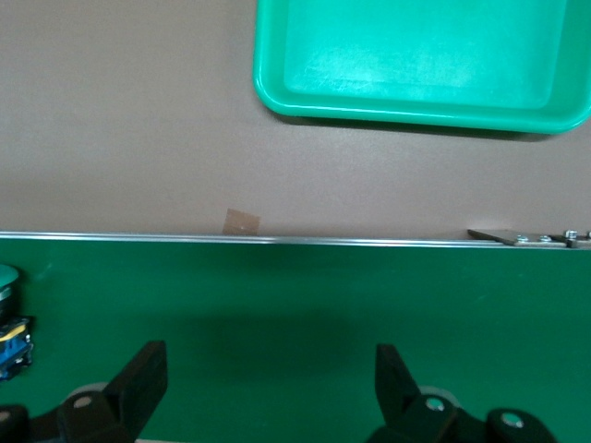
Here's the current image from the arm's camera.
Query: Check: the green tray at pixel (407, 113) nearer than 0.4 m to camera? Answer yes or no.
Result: yes
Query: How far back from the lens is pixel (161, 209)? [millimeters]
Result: Approximately 309 mm.
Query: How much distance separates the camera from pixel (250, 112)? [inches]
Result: The depth is 11.6 in.
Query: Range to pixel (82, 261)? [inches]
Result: Depth: 9.6 in.
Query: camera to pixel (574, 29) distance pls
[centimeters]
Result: Looks like 26.4 cm.
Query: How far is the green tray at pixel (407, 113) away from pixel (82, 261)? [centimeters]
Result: Just about 25.4 cm.
